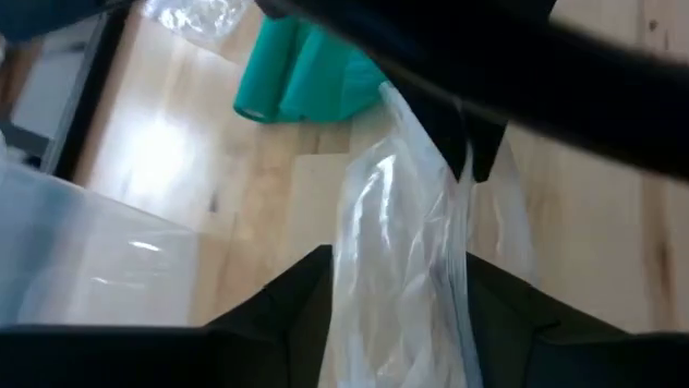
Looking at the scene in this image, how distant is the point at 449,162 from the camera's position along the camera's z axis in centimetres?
10.8

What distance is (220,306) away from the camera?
0.260 meters

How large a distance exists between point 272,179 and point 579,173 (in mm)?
204

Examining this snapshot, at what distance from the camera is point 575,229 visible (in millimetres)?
187

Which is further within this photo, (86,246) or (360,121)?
(360,121)

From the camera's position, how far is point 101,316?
0.214 metres

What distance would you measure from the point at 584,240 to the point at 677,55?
0.115 meters

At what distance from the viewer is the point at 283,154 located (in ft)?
0.911

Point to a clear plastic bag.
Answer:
[400,249]

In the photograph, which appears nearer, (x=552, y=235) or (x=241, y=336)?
(x=241, y=336)

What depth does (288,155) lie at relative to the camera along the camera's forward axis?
27.6 centimetres

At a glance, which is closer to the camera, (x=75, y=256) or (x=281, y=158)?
(x=75, y=256)

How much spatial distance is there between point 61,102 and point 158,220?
0.265 m

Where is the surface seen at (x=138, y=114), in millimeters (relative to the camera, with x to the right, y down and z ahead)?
(-214, -82, 367)

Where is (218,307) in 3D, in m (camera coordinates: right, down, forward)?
(-0.093, 0.084, 0.261)

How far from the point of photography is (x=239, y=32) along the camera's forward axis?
34.1 cm

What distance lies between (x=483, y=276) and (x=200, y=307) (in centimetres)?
24.5

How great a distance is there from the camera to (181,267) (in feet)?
0.898
